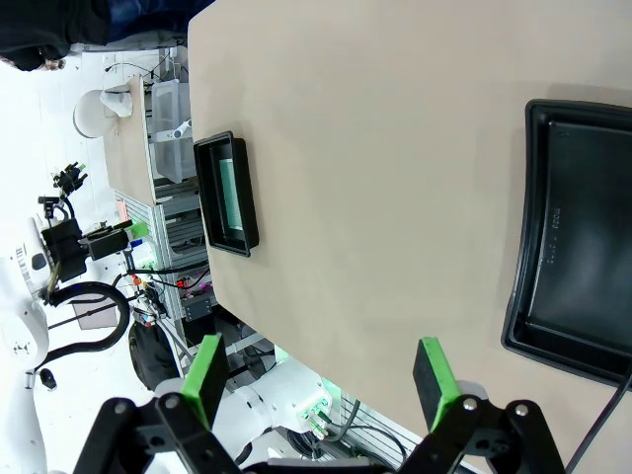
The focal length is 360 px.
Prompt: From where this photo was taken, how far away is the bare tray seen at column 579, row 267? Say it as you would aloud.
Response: Twenty-one centimetres

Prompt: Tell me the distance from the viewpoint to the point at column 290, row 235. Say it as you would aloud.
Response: Forty-eight centimetres

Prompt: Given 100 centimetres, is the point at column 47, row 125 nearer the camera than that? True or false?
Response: False

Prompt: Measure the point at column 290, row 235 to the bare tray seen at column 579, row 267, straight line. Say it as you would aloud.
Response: Thirty-five centimetres

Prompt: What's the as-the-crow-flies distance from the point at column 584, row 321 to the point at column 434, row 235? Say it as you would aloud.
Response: Sixteen centimetres

